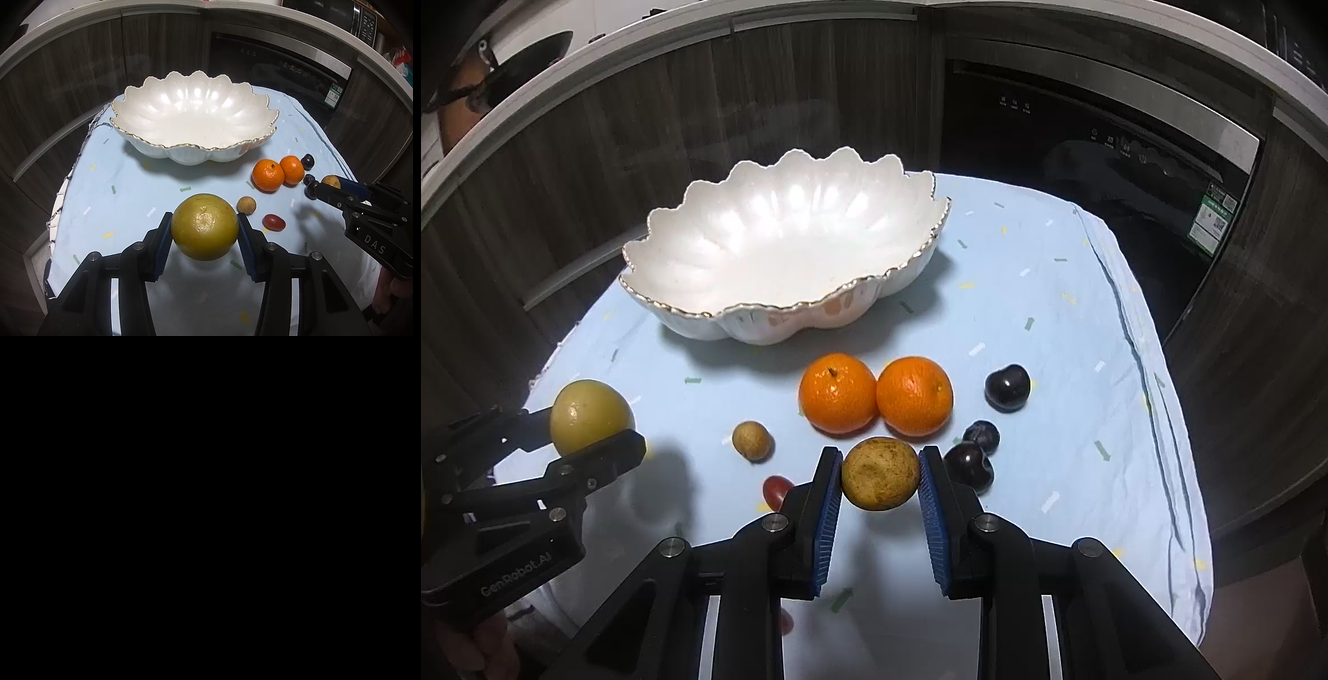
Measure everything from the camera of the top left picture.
**Looking at the picture, what's the actual width of the large yellow fruit seen at (204, 227), in mm?**
44 mm

**Who's farther from the camera here, the red fruit seen at (274, 222) or the large yellow fruit seen at (204, 227)?**
The red fruit

